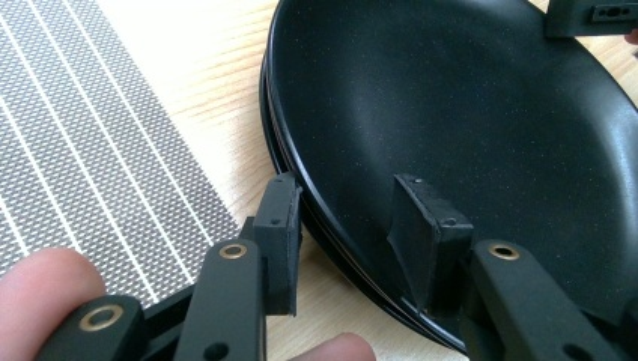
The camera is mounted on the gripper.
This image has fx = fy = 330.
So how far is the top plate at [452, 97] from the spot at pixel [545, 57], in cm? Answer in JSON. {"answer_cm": 7.7}
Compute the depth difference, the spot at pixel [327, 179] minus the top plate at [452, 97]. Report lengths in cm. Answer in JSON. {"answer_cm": -7.6}
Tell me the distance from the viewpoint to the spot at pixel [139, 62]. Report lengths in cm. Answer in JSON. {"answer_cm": 15.0}
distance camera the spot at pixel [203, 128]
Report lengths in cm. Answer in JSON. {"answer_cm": 14.8}
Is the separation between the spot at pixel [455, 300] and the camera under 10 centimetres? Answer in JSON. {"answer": true}
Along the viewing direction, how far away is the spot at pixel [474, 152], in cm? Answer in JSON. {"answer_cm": 17.6}
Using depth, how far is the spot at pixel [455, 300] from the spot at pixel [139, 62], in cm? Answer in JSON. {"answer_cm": 16.0}
